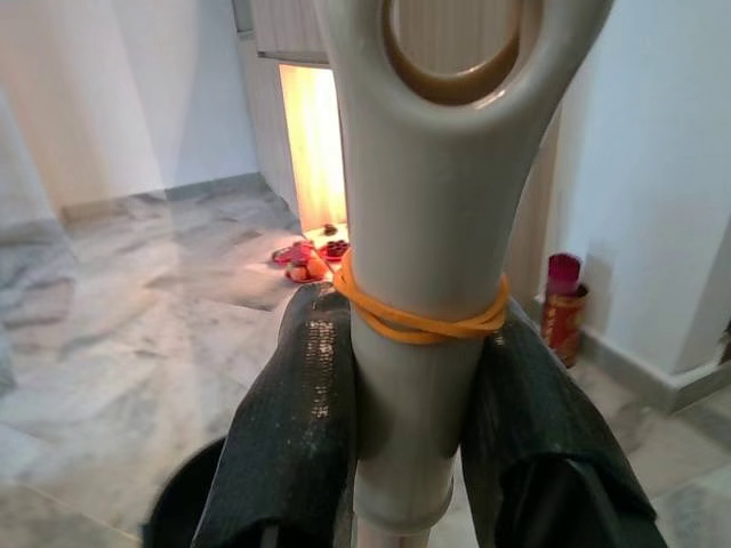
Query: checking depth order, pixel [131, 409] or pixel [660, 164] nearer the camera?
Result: pixel [660, 164]
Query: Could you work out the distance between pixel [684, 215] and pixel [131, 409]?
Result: 134.9 centimetres
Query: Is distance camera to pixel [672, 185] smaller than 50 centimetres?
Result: no
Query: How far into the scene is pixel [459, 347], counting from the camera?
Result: 6.5 centimetres
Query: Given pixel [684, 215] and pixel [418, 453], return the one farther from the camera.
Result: pixel [684, 215]
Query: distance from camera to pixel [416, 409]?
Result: 7.1 centimetres
